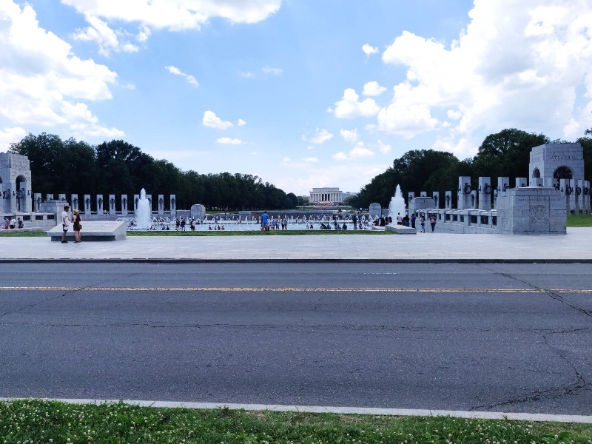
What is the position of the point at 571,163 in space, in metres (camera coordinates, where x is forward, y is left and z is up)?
(62.60, -33.90, 7.24)

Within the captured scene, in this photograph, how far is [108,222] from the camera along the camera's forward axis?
92.9 feet

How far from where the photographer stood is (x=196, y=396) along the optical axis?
198 inches

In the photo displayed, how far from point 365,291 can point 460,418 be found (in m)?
6.46

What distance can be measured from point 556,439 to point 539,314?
5172 millimetres

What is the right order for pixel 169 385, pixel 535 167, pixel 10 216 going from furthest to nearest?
1. pixel 535 167
2. pixel 10 216
3. pixel 169 385

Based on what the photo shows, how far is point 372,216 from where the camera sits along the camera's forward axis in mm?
71862

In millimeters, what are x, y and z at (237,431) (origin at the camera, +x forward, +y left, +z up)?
(4013, 473, -1684)

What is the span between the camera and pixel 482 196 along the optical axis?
53421 mm

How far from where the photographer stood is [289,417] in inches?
169

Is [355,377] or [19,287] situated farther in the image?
[19,287]

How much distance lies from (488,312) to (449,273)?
526cm

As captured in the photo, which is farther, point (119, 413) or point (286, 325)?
point (286, 325)

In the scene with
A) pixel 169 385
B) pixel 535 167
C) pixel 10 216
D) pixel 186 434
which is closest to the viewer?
pixel 186 434

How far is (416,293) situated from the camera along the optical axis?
10481mm

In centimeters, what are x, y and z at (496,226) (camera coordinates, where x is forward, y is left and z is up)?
(3066, -1215, -29)

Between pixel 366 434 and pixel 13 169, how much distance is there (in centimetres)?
6940

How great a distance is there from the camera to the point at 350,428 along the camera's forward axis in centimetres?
405

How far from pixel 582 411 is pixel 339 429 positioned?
7.83ft

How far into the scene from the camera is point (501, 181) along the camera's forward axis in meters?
51.9

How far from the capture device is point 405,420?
424 centimetres

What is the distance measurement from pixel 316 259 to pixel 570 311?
9.11 metres

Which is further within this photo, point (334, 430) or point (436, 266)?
point (436, 266)
